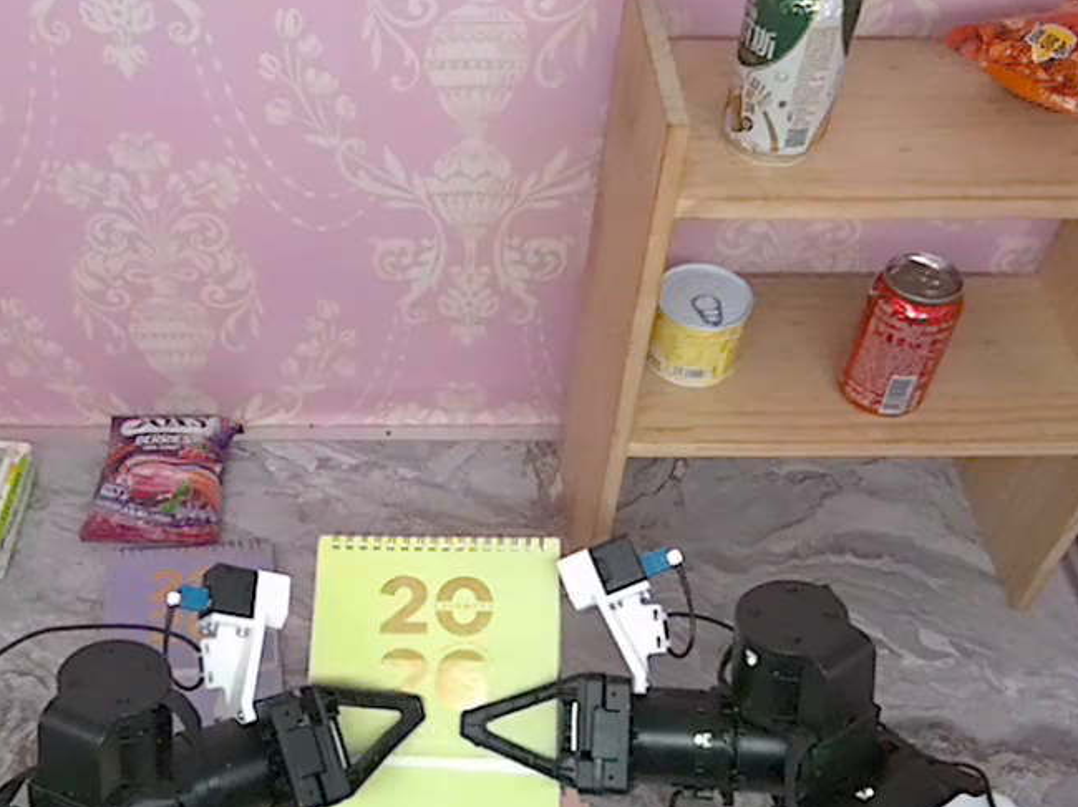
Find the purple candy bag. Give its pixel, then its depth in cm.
(160, 483), 114.6 cm
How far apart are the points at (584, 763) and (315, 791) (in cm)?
14.7
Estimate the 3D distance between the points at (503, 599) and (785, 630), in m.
0.18
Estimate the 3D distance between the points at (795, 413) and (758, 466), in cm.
26.8
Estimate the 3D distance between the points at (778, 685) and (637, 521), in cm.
54.1
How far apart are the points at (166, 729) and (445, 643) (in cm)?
19.3
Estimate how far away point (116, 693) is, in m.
0.60
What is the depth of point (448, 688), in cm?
74.2
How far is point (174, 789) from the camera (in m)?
0.66
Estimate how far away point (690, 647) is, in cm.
72.1
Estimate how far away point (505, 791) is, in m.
0.72
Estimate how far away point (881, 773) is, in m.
0.64
